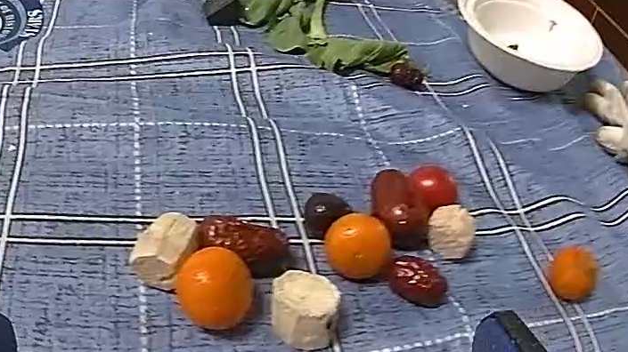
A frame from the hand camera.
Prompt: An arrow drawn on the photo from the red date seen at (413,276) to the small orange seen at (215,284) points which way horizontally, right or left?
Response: Left

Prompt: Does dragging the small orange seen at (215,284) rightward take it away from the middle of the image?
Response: No

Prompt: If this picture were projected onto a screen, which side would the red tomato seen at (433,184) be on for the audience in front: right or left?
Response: Right

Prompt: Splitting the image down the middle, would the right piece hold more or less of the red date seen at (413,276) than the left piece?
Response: More

